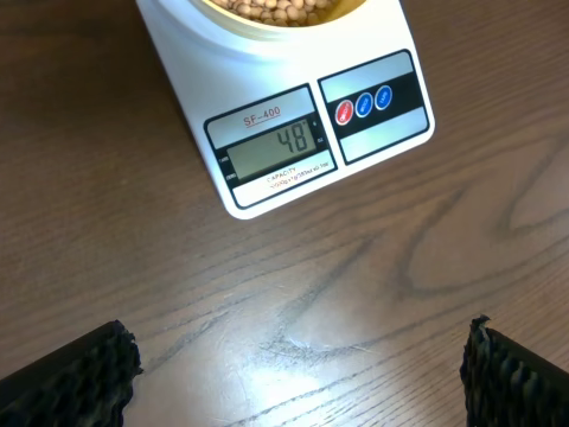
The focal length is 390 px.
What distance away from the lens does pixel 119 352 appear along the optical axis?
9.7 centimetres

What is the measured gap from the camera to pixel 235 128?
22.2 centimetres

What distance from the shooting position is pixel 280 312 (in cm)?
25.1

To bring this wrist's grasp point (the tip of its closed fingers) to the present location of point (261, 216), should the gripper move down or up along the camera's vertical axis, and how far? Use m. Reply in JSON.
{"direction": "up", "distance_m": 0.032}

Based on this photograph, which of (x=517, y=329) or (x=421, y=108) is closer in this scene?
(x=421, y=108)

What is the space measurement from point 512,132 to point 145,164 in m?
0.267

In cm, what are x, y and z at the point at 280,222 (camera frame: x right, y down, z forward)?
(-0.2, 0.6, 24.9)

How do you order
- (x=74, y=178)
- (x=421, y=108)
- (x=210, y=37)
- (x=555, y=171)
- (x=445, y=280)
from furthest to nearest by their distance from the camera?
(x=555, y=171)
(x=445, y=280)
(x=421, y=108)
(x=74, y=178)
(x=210, y=37)

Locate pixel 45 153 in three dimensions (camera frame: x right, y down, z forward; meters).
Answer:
(-0.132, -0.033, 0.219)

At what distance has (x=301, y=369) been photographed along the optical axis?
10.04 inches

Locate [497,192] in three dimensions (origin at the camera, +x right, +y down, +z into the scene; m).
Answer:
(0.163, -0.016, 0.286)

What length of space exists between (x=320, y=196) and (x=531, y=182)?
0.578ft

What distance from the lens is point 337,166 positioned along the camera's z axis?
0.241m

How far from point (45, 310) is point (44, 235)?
0.138ft

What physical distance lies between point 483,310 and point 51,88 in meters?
0.322

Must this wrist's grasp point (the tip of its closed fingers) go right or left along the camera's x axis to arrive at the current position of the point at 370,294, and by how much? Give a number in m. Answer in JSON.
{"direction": "right", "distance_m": 0.056}

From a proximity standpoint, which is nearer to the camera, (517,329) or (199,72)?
(199,72)

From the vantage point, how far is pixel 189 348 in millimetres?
239

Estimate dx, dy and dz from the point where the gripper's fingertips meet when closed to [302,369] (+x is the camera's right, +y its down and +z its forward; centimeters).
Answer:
(0.8, 7.0, 16.0)

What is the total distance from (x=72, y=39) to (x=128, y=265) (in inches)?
5.15

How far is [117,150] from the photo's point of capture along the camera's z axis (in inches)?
8.92

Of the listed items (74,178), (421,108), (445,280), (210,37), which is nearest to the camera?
(210,37)

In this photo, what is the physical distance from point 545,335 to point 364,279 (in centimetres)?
17.0

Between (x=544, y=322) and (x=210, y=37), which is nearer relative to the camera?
(x=210, y=37)

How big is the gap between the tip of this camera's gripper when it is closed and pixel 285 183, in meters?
0.148

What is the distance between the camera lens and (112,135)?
0.741 feet

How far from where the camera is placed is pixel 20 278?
0.218 metres
